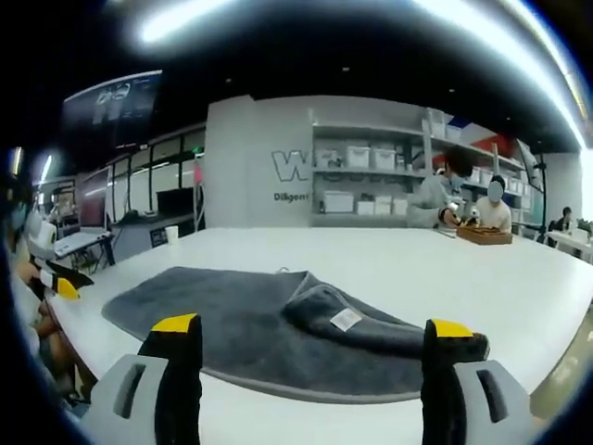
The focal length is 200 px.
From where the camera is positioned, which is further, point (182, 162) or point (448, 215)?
point (182, 162)

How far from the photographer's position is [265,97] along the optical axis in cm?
251.1

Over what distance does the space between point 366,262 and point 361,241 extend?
0.285 metres

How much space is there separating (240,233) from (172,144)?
3.630 meters

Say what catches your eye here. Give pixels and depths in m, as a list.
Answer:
- small white label (345, 319): 0.275 m

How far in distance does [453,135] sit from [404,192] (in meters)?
1.229

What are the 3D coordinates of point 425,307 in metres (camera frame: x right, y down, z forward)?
(0.235, 0.152, 0.319)

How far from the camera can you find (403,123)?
97.19 inches

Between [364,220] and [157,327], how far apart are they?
8.847ft

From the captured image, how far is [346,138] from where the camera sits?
8.362ft

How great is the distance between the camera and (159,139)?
9.466 feet

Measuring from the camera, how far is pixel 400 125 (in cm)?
248.0

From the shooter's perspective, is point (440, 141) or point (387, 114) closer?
point (440, 141)

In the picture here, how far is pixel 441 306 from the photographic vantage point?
1.019ft

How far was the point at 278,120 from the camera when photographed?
2.603 m

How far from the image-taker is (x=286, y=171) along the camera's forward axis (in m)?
2.757

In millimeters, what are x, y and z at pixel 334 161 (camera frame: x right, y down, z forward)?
(322, -825, 2215)

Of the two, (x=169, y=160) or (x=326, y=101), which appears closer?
(x=326, y=101)
